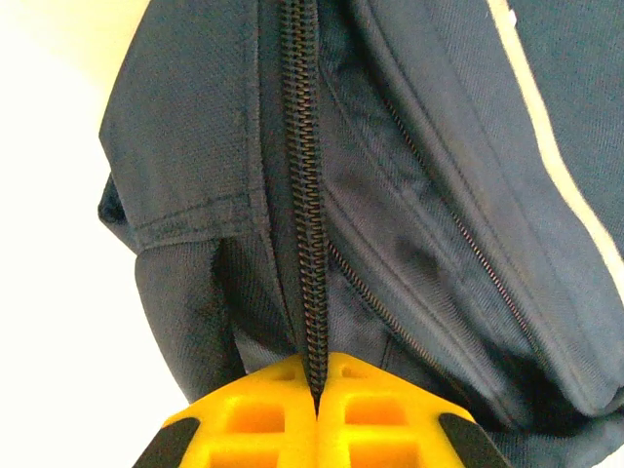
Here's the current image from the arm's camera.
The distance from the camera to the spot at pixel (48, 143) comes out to 5.9 in.
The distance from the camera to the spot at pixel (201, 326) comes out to 3.4 in.
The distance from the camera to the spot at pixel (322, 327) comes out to 2.8 in.
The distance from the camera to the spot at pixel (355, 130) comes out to 4.2 in.
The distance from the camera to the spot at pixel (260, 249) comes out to 3.1 in.
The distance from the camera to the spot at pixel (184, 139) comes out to 3.2 in.
